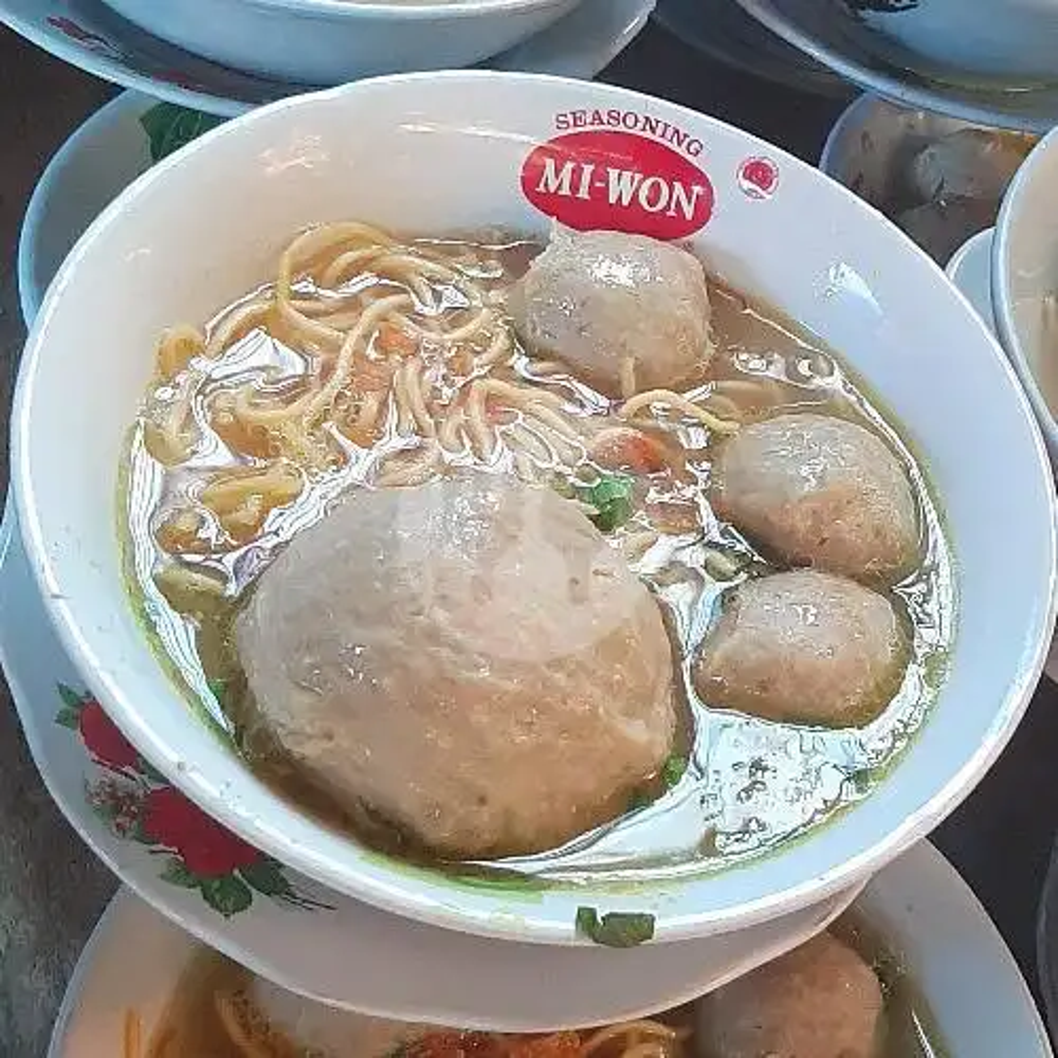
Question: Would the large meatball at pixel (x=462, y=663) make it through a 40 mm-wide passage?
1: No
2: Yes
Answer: 1: No

